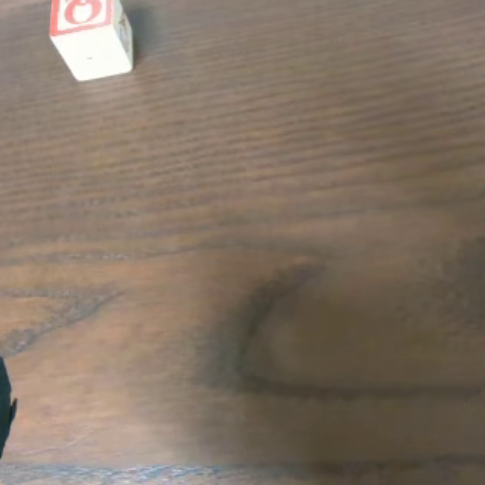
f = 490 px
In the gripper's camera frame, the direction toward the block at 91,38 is up.
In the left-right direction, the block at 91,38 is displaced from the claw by 7.0 centimeters to the left.
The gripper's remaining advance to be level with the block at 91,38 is 16.6 centimeters.
